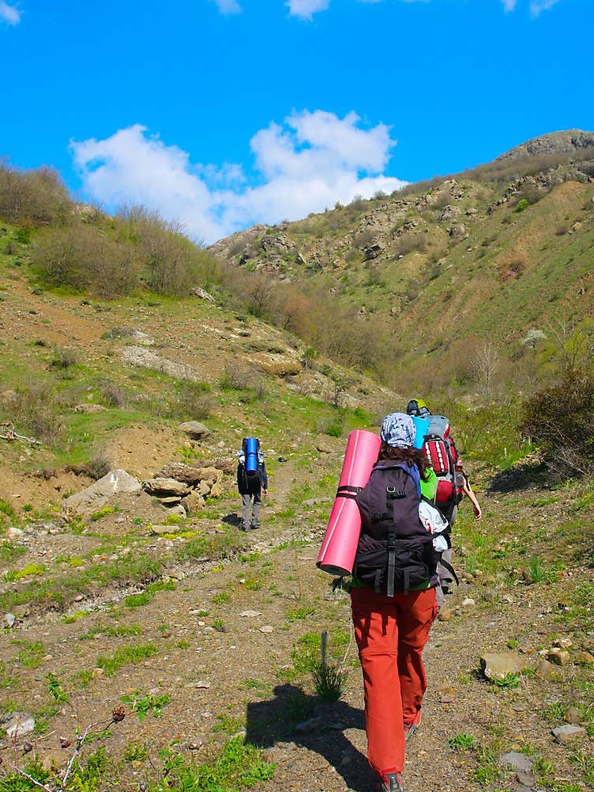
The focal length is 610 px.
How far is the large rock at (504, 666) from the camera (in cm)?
427.7
